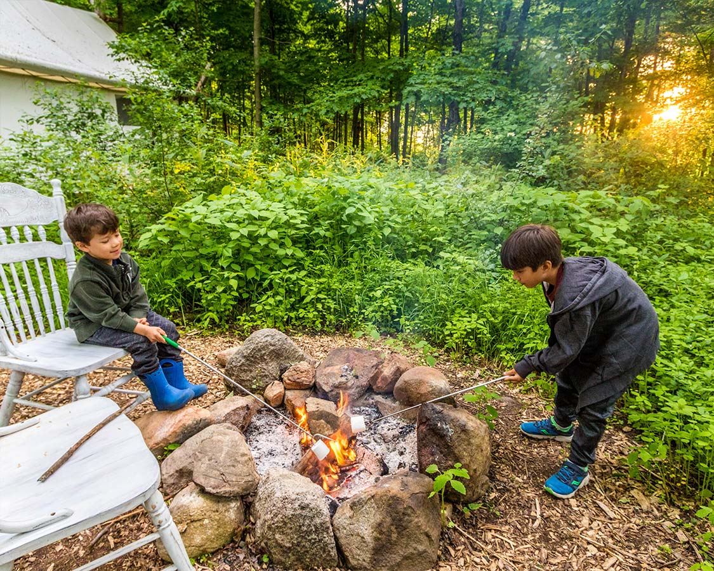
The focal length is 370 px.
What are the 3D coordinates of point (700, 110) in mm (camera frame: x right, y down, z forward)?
(6551, -3342, 6988)

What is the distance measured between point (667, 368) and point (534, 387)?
82cm

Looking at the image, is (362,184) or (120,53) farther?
(120,53)

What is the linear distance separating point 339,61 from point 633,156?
9826 mm

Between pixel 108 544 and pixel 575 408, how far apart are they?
99.5 inches

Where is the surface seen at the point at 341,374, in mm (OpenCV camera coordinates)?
(-110, 616, 2553)

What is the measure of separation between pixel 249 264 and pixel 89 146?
3.67 meters

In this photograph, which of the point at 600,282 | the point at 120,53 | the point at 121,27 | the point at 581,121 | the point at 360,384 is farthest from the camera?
the point at 121,27

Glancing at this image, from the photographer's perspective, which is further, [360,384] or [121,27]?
[121,27]

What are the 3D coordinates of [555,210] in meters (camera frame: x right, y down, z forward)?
(2.07, -0.78, 3.82)

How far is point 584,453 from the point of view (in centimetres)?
194

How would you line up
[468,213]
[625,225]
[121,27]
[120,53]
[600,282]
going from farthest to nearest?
1. [121,27]
2. [120,53]
3. [468,213]
4. [625,225]
5. [600,282]

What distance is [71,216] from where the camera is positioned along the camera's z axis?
199 cm

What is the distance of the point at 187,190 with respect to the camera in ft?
14.5

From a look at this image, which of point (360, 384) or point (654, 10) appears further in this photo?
point (654, 10)

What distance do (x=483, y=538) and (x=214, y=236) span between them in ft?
11.0

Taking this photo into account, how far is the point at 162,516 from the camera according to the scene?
131cm

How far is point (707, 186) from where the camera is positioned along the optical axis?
5504 millimetres

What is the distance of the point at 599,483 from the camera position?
2.04 meters

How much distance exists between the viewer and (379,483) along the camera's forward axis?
5.91 feet

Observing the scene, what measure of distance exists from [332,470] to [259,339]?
1.01 m

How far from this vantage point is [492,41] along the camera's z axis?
32.9 ft

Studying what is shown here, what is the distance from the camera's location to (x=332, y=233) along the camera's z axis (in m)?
3.88
